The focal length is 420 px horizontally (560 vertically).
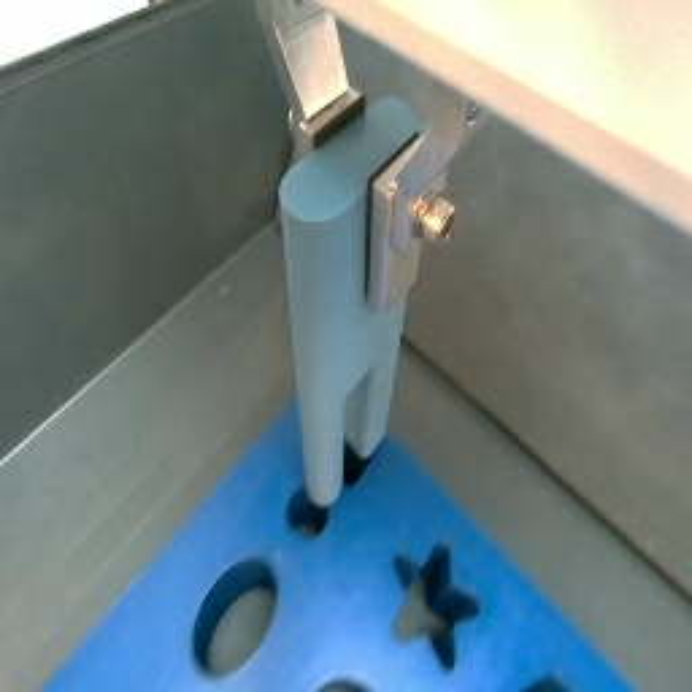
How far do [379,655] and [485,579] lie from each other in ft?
0.21

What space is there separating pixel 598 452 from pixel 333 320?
24.2cm

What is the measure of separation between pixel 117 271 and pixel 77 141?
2.71 inches

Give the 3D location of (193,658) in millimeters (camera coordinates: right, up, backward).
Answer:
(-66, -107, -191)

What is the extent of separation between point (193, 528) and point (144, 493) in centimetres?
7.5

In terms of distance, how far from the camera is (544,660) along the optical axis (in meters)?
0.20

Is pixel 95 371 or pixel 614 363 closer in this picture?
pixel 614 363

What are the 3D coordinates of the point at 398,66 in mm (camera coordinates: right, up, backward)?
(48, 168, -336)

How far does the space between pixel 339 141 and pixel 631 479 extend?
27.4 centimetres

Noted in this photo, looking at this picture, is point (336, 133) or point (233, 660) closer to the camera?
point (336, 133)

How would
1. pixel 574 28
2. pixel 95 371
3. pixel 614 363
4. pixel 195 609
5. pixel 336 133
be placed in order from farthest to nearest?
pixel 95 371, pixel 614 363, pixel 195 609, pixel 336 133, pixel 574 28

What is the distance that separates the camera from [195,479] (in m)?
0.28

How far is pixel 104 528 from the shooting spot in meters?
0.26

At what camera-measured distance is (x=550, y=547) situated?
28.1 cm

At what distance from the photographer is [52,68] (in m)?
0.23

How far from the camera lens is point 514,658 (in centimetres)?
20.3

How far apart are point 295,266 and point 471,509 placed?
0.22 m

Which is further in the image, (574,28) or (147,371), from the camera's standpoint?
(147,371)

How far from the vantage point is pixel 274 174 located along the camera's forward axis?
1.255ft

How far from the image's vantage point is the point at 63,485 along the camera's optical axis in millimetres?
268

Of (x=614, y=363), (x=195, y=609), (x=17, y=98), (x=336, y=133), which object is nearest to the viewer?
(x=336, y=133)

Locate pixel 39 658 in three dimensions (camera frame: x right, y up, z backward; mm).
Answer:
(-161, -126, -226)

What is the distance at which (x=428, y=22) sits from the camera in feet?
0.25
